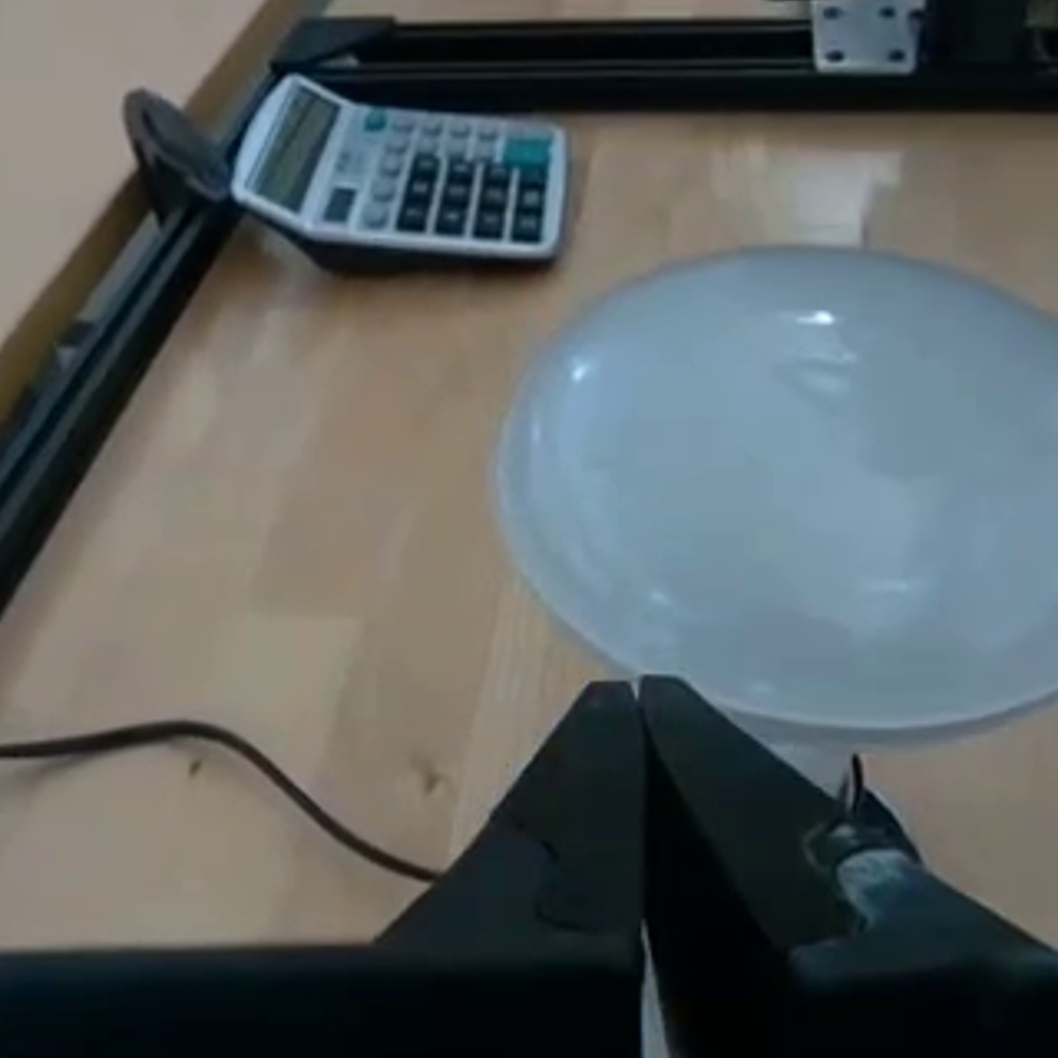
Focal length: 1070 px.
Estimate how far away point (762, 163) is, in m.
0.523
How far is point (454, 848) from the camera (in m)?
0.291
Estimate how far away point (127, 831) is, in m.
0.300
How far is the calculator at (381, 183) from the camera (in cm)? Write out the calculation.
True size ~ 14.8 cm
Opposite edges: (235, 154), (566, 220)
Size in pixels = sqrt((566 - 235)**2 + (220 - 154)**2) = 338 px
Distance = focal length * true size / size in pixels = 1070 * 14.8 / 338 = 46.9 cm
